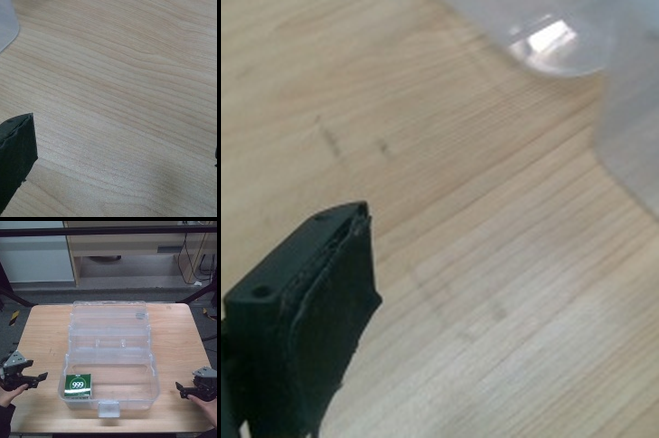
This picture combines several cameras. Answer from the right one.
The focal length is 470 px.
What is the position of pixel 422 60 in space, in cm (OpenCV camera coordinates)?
(-0.9, -9.0, 26.7)

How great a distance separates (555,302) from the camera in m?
0.19

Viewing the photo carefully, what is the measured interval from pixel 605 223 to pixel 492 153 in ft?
0.21

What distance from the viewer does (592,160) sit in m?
0.22

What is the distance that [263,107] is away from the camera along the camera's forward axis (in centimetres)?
25.9

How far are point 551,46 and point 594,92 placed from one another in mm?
42

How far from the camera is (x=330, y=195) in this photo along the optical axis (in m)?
0.23

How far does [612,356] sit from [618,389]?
0.01 metres

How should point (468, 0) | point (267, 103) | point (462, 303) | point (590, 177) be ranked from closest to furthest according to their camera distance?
1. point (462, 303)
2. point (590, 177)
3. point (267, 103)
4. point (468, 0)

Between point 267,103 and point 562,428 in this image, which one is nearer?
point 562,428

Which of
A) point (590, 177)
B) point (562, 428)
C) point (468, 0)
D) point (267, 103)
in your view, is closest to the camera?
point (562, 428)

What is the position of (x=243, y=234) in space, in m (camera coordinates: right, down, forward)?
(-0.086, 0.007, 0.223)

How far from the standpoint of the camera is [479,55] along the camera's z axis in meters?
0.27

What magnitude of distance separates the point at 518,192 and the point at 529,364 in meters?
0.08

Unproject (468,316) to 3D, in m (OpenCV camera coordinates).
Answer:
(0.012, 0.039, 0.192)

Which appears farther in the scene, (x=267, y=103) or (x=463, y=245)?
(x=267, y=103)

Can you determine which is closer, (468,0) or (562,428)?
(562,428)

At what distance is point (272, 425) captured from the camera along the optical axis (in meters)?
0.07

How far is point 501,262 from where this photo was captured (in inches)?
7.95

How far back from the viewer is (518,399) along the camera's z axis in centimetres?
17.5

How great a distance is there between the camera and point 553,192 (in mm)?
216

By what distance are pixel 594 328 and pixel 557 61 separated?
0.15 meters

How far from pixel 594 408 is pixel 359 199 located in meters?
0.13
